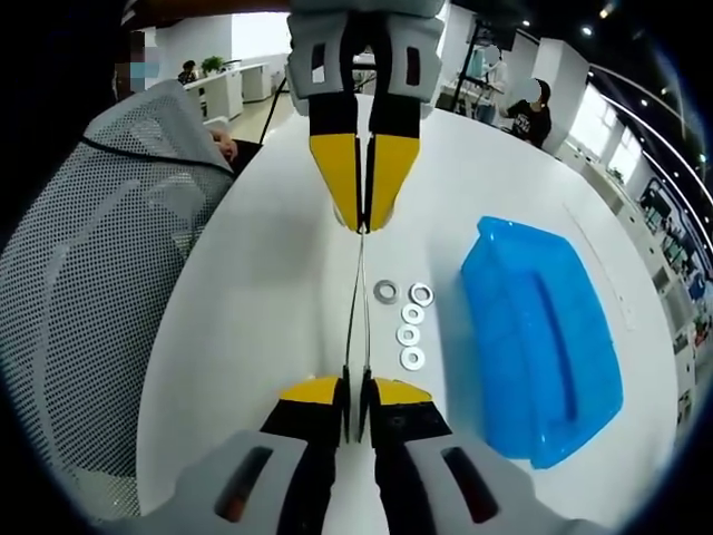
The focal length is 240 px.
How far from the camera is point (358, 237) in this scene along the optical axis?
0.642ft

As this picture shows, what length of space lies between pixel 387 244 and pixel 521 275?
5.42 inches

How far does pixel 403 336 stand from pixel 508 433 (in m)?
0.094

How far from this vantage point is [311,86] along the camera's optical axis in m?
0.081

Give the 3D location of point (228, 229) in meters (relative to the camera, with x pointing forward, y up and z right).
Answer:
(0.186, 0.039, -0.116)

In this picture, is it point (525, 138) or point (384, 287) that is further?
point (525, 138)

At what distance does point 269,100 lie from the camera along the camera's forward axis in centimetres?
307.1

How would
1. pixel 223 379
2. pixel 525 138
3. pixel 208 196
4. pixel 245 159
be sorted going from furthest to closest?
pixel 525 138
pixel 245 159
pixel 208 196
pixel 223 379

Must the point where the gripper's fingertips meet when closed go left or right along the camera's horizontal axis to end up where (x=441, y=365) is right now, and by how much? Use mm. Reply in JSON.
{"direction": "right", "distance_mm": 50}

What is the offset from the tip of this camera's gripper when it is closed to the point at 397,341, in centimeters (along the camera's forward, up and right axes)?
(2.0, 1.7, 2.1)

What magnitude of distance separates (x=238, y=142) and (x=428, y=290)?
91.5 centimetres

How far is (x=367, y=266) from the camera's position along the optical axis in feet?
0.586

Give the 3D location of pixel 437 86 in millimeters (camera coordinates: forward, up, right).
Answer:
(83, 89, 38)

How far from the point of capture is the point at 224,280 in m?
0.155

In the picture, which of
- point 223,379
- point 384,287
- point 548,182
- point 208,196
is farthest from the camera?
point 548,182

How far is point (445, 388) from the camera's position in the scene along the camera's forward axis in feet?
0.421

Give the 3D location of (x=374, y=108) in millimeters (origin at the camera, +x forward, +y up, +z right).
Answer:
(89, 75, 7)

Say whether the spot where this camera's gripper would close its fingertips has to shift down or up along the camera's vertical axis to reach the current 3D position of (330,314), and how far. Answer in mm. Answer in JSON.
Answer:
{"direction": "up", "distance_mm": 34}

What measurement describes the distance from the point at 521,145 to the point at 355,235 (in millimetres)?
768

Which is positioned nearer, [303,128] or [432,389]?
[432,389]

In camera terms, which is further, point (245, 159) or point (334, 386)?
point (245, 159)

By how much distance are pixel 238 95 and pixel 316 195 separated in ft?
12.028

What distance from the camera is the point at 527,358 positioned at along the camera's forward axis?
0.092 metres

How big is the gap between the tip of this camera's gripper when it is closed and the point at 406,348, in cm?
3.4

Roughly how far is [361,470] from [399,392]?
0.061m

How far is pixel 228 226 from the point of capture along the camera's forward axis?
0.188 metres

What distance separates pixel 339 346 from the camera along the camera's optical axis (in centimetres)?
13.9
